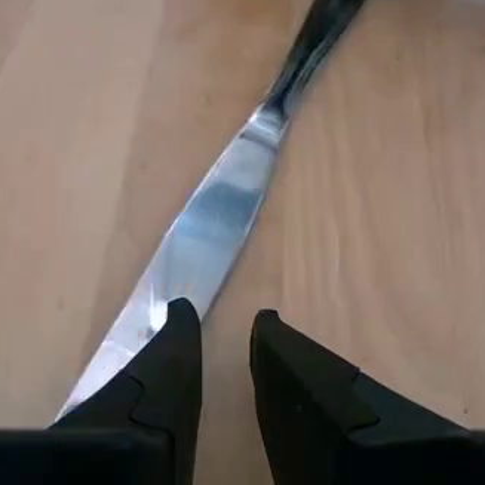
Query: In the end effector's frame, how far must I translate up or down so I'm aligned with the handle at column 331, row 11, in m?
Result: It's 0.077 m up in the gripper's frame.
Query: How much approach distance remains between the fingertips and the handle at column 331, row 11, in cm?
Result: Estimated 9.7 cm.
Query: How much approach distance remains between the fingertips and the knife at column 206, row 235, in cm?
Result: Estimated 2.6 cm.
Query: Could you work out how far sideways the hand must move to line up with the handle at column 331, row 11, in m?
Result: Maybe 0.042 m right.
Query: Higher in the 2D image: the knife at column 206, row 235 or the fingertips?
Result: In the 2D image, the knife at column 206, row 235 appears higher than the fingertips.
